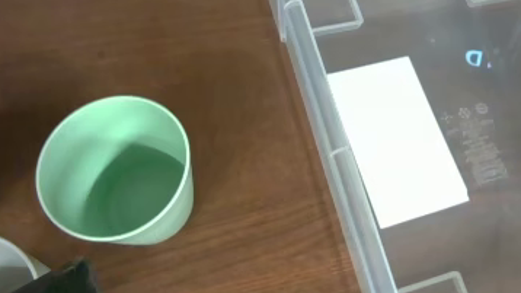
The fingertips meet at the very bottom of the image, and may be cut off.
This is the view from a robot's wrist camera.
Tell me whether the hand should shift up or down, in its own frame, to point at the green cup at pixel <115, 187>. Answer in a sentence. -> Move the gripper down.
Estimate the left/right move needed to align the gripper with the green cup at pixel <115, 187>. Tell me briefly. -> Maybe 145 mm to the left.
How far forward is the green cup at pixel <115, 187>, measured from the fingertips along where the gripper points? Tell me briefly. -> Around 192 mm forward.
